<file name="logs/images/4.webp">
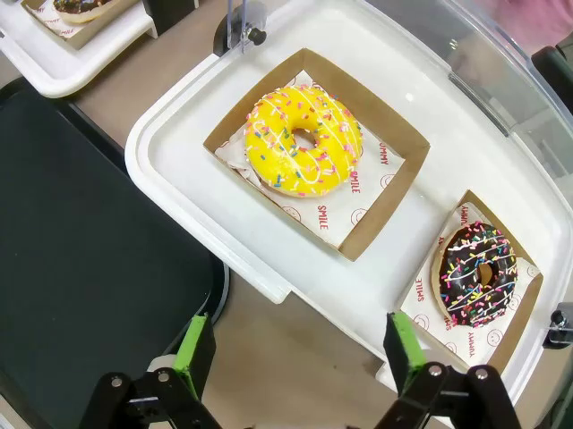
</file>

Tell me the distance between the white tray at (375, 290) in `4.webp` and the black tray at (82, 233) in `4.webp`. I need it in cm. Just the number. 24.1
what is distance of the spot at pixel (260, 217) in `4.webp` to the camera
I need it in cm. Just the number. 23.7
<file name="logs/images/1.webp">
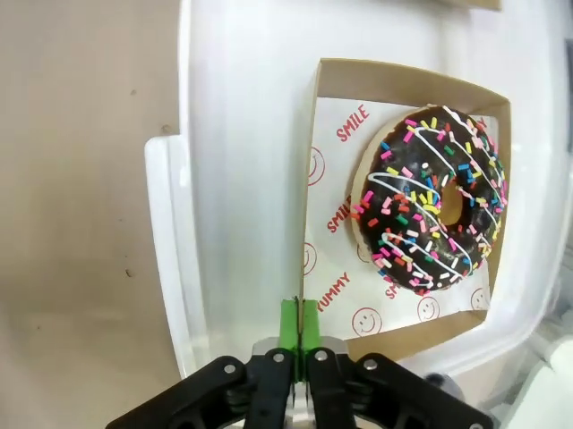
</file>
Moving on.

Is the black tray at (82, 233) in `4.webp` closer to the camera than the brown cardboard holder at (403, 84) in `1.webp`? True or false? false
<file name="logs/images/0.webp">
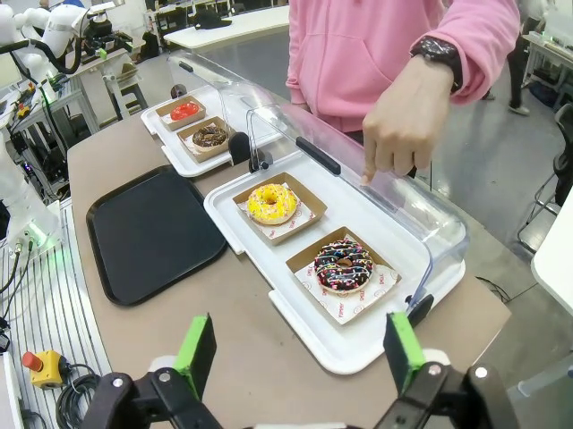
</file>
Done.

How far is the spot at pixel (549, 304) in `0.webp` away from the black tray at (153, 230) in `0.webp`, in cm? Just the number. 162.1
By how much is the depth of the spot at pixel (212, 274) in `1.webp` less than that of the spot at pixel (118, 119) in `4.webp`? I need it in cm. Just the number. 9.7
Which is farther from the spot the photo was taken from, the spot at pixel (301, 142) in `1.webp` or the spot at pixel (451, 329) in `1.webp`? spot at pixel (451, 329) in `1.webp`
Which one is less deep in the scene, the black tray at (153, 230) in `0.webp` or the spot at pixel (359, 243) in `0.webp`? spot at pixel (359, 243) in `0.webp`
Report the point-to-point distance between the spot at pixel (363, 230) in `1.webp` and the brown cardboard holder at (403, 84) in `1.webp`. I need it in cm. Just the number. 7.0
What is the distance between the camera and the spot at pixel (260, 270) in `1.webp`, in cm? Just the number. 16.4
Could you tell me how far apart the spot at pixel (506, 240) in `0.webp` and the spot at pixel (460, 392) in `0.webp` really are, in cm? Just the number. 174.0
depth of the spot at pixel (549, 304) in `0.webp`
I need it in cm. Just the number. 111.4
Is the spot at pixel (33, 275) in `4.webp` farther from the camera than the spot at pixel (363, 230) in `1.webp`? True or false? true
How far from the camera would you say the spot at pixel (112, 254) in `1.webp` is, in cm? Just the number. 15.0
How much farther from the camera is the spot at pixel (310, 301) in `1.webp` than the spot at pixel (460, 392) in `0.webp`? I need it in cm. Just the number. 5.1
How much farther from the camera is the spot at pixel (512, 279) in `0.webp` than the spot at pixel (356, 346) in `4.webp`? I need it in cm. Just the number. 104.2
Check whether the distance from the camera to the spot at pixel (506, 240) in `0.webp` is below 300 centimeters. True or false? true
